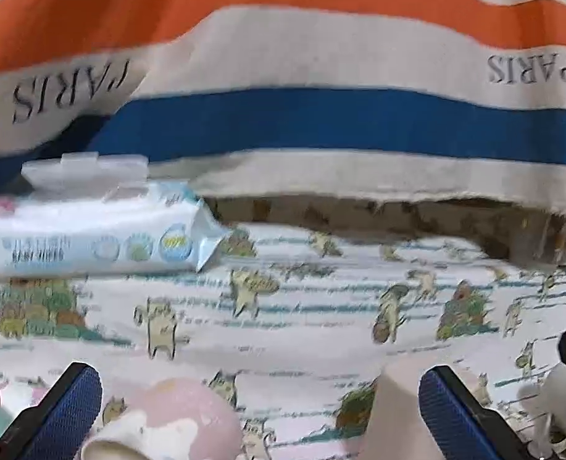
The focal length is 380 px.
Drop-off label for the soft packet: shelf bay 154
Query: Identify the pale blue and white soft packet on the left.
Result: It is a pack of baby wipes.
Query: Roughly how far is the point at x=565, y=401 from the pink mug seen at x=167, y=453 in the actual scene in inches? No need to be exact. Answer in JSON.
Result: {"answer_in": 15}
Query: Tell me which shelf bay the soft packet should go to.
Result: Shelf bay 154
Query: Can you tell how much farther the camera is from the point at x=510, y=313 than from the point at x=12, y=342 in inches? No need to be exact. Answer in JSON.
Result: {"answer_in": 6}
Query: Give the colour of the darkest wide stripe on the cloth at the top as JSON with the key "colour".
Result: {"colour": "blue"}
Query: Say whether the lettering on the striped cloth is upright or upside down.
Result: The lettering on the striped cloth is upside down.
Query: Give me the depth of the pink mug seen at x=167, y=453. In inches, please. No need to be exact. Answer in JSON.
Result: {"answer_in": 7}
